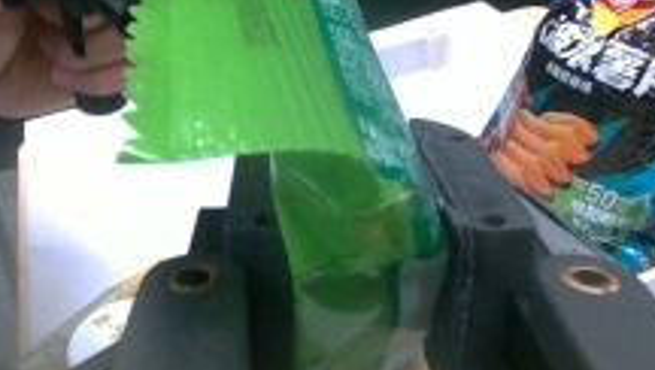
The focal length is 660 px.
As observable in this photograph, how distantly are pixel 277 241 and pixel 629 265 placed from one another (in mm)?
363

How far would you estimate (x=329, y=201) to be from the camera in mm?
72

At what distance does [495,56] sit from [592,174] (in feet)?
0.95

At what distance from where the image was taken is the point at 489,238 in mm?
77

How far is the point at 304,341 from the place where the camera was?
0.263 ft

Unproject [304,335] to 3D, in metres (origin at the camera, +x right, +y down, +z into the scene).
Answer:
(-0.003, 0.018, 0.080)

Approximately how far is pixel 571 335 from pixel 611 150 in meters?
0.33

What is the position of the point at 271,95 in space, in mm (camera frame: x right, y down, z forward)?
(-6, -9, 68)

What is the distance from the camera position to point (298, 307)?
0.256 ft

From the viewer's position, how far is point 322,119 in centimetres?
7.0

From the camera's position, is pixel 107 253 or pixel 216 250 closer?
pixel 216 250

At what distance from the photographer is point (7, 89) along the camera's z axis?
0.28 metres

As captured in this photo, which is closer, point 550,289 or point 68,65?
point 550,289

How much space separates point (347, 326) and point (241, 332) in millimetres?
20

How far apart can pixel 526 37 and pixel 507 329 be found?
629 mm

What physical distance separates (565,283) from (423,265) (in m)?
0.02

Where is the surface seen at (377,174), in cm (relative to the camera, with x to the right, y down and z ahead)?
(0.5, -0.1, 7.2)

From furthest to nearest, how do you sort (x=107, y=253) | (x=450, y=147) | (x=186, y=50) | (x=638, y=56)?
(x=107, y=253)
(x=638, y=56)
(x=450, y=147)
(x=186, y=50)

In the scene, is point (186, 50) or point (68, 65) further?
point (68, 65)

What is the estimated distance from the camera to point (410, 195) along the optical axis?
0.252 ft

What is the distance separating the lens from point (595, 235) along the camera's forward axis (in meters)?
0.38

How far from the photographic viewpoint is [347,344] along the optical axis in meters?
0.08

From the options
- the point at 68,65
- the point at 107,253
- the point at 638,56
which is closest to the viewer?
the point at 68,65
